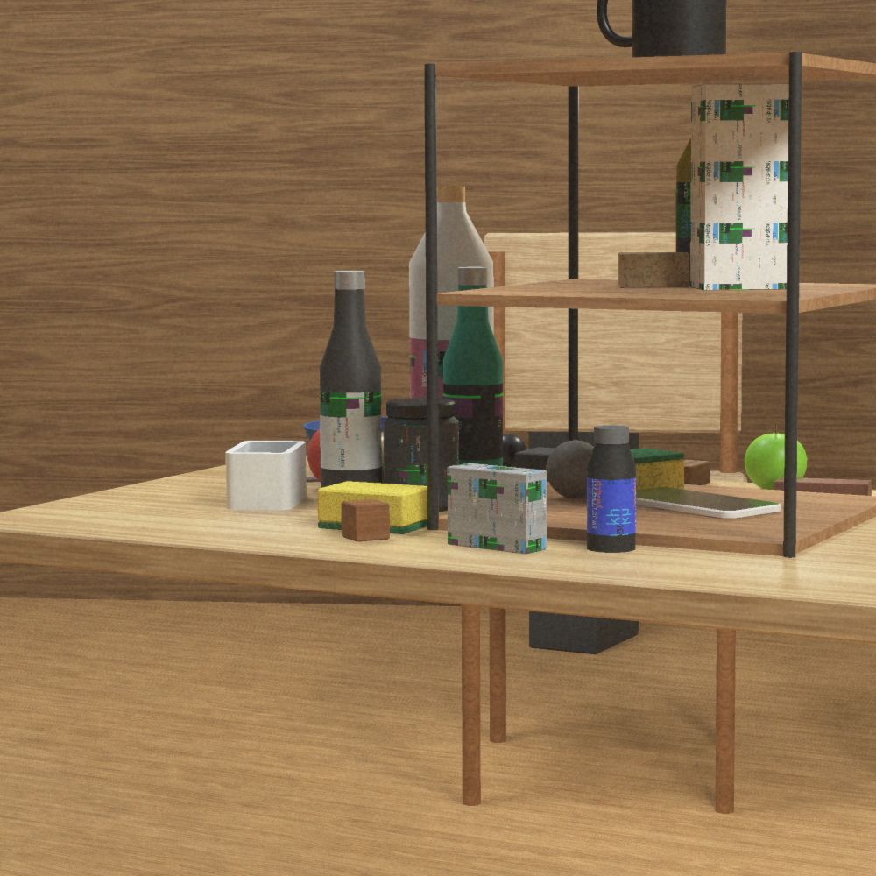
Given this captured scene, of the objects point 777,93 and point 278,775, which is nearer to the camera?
point 777,93

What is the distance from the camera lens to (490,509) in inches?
76.40

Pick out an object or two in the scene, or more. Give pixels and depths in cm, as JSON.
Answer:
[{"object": "bottle", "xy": [475, 377], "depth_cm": 223.2}]

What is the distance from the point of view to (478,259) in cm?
231.0

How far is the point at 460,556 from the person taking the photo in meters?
1.913

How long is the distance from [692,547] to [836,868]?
1.271m

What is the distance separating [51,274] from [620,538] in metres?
3.254

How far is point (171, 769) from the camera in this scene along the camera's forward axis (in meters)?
3.602

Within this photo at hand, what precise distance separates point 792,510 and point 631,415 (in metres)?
1.788

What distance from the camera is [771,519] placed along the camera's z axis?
2043 millimetres

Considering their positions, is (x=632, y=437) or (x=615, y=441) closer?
(x=615, y=441)

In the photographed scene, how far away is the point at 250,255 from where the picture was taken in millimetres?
4921

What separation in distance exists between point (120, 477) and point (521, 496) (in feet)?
10.490

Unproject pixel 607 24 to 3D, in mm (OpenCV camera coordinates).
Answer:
(157, -383, 2083)

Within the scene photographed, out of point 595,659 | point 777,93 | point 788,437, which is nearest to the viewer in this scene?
point 788,437

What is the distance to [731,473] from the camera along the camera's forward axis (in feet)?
11.977

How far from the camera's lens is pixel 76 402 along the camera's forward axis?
5012 mm

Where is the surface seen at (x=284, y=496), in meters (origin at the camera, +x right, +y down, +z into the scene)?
(-0.150, 0.057, 2.184)
